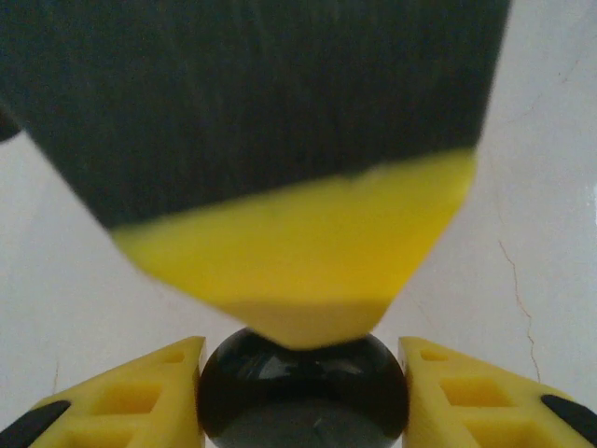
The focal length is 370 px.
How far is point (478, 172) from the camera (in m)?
0.250
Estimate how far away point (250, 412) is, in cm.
7.1
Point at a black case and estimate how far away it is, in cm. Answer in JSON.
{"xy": [303, 401], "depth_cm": 7.0}
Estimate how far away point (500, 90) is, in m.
0.265
